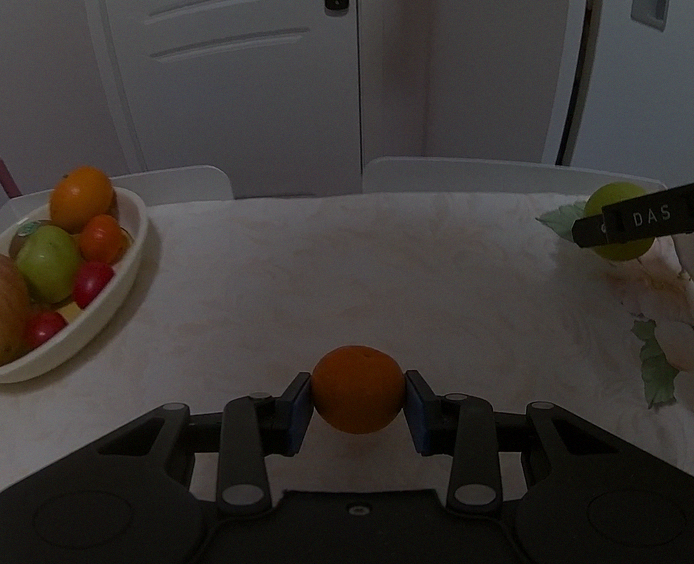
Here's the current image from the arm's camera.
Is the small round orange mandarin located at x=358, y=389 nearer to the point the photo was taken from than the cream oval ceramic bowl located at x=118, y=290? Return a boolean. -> True
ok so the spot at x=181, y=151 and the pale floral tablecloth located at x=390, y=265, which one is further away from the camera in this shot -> spot at x=181, y=151
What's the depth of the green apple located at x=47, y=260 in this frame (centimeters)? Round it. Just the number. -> 20
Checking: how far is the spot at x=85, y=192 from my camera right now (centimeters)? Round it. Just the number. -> 24
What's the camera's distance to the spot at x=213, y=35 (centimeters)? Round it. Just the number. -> 91
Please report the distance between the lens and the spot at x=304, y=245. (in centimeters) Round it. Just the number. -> 26
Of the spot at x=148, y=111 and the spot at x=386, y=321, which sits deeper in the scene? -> spot at x=148, y=111
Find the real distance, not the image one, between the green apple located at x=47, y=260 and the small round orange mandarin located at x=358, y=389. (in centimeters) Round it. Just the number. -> 22
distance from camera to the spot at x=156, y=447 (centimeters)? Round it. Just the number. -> 7
